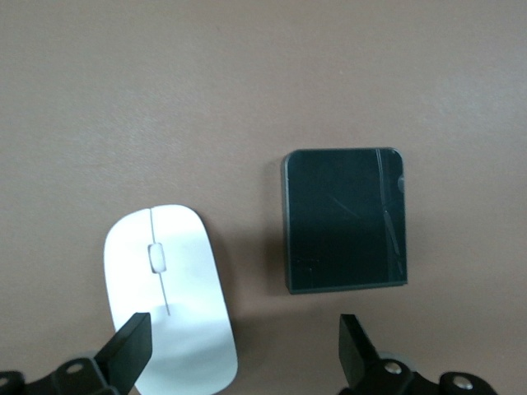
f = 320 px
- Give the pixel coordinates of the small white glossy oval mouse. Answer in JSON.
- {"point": [168, 295]}
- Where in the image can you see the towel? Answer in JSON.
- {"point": null}
